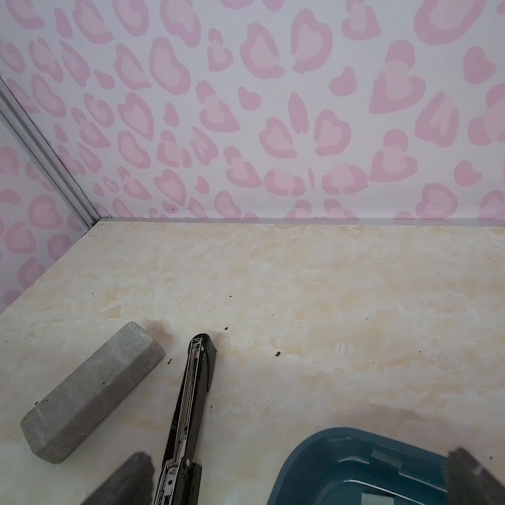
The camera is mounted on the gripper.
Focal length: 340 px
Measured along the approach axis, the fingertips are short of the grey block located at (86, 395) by 9.1 inches.
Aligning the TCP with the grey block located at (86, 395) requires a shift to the left.
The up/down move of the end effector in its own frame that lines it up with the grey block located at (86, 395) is 8.0 inches down.
